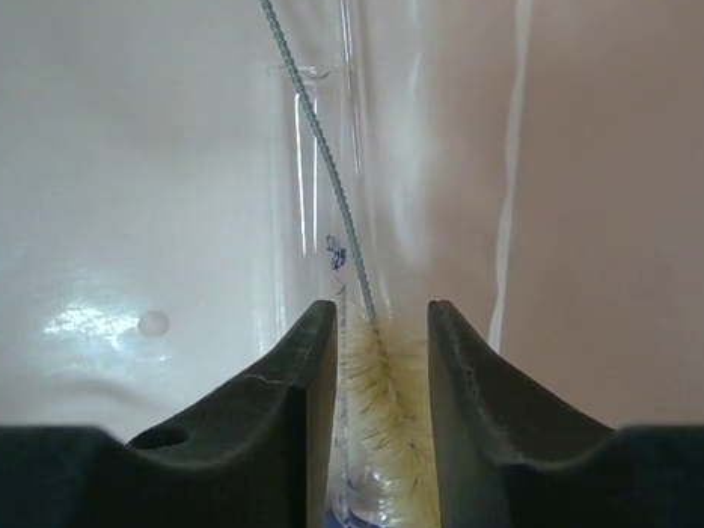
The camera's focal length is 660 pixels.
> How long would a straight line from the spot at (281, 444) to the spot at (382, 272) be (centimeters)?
Just about 12.7 cm.
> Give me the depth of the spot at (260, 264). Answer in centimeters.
19.3 cm.
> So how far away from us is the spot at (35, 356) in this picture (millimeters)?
It's about 184 mm away.
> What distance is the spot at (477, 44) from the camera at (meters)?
That's 0.179 m.
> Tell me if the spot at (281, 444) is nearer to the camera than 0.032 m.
No.
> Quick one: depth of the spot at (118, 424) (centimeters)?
The depth is 20.1 cm.
